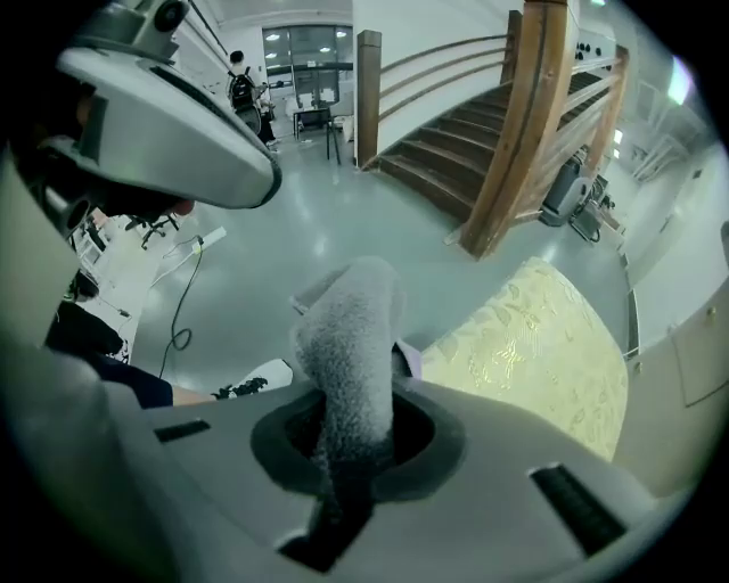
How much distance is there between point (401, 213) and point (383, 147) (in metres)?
0.976

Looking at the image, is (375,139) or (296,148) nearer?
(375,139)

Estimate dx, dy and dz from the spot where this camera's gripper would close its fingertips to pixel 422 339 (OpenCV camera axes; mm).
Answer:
(201, 118, 440)

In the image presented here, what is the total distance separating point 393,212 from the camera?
103.0 centimetres

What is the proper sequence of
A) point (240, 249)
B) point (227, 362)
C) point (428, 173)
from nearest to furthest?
point (227, 362), point (240, 249), point (428, 173)

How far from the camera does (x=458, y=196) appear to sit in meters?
0.915

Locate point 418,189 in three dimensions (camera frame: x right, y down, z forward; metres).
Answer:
(0.414, -0.755, 1.169)

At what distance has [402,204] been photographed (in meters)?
1.099

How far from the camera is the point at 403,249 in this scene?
2.673ft

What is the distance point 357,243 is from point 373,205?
417 millimetres

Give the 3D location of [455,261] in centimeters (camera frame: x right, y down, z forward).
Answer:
(44.1, -13.4, 77.2)

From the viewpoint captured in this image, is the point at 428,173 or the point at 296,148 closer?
the point at 428,173

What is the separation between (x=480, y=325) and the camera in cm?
12.5

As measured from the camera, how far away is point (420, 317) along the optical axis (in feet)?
1.960

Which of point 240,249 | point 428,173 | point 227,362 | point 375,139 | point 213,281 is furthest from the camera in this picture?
point 375,139

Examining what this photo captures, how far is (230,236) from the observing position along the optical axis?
2.925 feet

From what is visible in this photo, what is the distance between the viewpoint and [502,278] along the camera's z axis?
0.713 metres

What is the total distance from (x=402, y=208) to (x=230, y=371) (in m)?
1.220

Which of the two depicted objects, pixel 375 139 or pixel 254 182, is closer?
pixel 254 182

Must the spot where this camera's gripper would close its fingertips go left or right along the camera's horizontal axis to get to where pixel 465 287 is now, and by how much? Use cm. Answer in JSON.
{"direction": "right", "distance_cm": 44.3}

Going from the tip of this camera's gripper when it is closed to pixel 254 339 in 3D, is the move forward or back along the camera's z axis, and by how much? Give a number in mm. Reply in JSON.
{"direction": "forward", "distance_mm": 418}

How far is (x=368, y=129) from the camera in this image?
4.067 feet

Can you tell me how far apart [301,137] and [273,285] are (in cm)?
507.0

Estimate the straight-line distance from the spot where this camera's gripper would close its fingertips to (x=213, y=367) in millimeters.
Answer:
652

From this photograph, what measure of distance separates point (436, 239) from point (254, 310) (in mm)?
926

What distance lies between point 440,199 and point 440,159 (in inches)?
16.95

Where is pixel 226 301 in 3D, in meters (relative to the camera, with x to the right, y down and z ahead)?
(-0.585, 0.052, 0.615)
